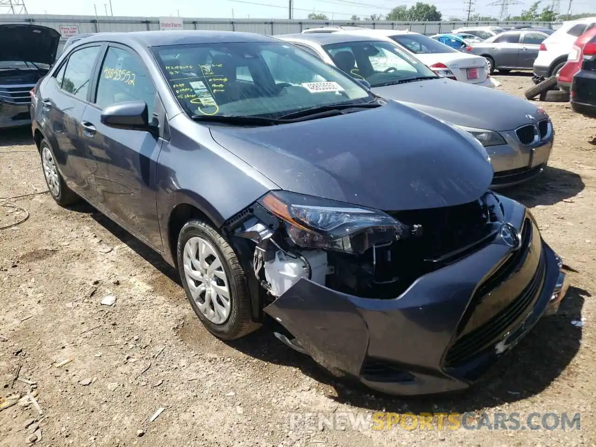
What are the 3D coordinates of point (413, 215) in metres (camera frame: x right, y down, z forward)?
(0.55, -0.04, 2.30)

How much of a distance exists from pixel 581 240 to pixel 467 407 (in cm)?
235

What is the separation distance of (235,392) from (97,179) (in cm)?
214

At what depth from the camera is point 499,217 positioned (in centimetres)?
262

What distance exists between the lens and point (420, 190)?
2348 mm

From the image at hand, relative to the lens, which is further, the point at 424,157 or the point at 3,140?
the point at 3,140

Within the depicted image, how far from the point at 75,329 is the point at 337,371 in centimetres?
177

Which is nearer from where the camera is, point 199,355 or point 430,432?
point 430,432

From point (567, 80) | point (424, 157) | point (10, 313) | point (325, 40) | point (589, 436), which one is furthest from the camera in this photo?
point (567, 80)

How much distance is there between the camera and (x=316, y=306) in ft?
6.96

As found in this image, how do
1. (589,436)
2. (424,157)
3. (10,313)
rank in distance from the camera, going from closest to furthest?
(589,436) → (424,157) → (10,313)

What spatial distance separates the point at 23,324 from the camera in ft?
10.2

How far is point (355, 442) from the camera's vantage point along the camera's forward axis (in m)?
2.13

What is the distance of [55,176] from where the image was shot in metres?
4.89

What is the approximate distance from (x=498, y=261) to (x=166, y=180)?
184 centimetres

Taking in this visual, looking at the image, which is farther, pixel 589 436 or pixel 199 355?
pixel 199 355

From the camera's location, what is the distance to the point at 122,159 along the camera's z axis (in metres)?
3.25

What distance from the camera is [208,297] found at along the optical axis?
9.04 feet

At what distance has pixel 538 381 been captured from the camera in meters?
2.41

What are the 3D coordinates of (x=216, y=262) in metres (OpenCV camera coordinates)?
(-0.44, 0.21, 2.60)

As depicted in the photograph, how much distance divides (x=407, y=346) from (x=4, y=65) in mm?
8783

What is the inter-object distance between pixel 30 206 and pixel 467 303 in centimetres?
473

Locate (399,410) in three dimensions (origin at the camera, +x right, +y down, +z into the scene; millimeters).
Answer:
(479, 887, 2289)
